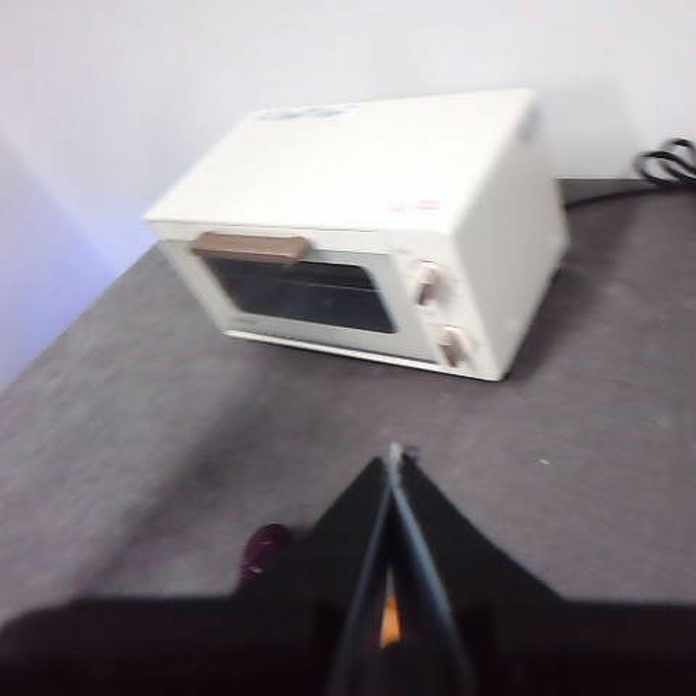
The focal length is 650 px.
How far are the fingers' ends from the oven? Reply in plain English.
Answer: It's 41.5 centimeters.
